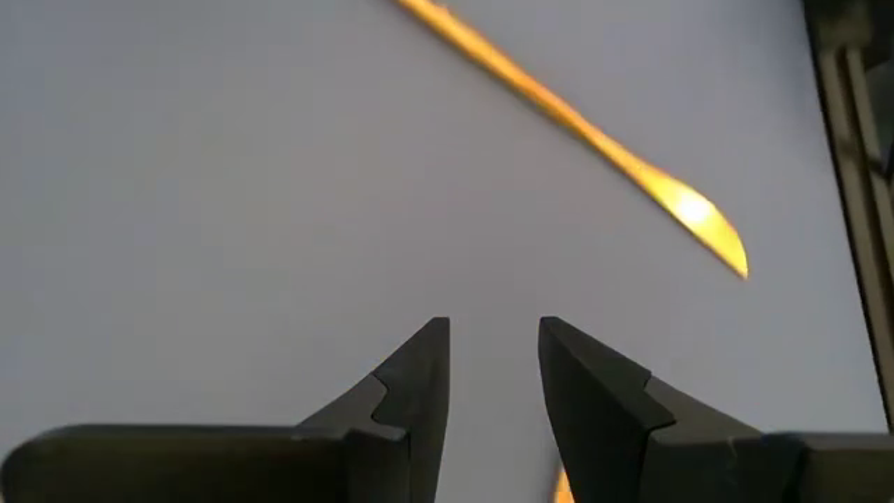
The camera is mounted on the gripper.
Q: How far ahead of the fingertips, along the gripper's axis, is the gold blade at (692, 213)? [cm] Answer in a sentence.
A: The axial distance from the jaws to the gold blade at (692, 213) is 7.9 cm.
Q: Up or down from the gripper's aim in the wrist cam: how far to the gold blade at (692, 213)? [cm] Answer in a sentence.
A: Aligning the fingers with the gold blade at (692, 213), as seen in the wrist camera, takes a vertical move of 1.0 cm up.
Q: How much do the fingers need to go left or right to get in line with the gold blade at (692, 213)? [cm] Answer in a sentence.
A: Relative to the jaws, the side-to-side position of the gold blade at (692, 213) is 8.6 cm right.
